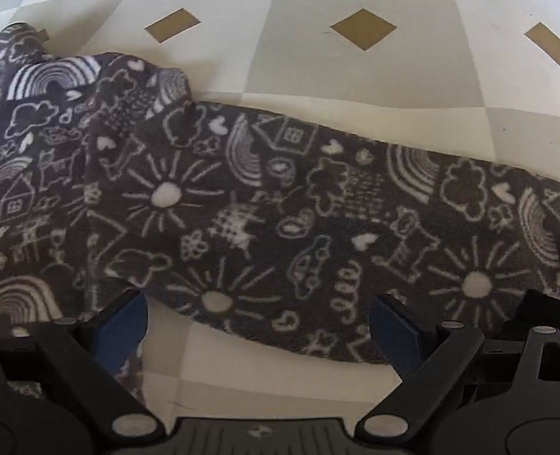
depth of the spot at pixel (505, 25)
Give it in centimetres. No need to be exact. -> approximately 30 centimetres
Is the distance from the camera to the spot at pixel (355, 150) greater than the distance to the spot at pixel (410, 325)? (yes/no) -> yes
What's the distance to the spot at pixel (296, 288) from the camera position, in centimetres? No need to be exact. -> approximately 22 centimetres
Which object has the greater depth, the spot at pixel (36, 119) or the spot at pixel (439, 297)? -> the spot at pixel (36, 119)
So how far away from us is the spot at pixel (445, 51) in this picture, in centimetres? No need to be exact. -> approximately 29 centimetres
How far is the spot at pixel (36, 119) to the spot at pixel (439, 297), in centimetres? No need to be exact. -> approximately 30 centimetres
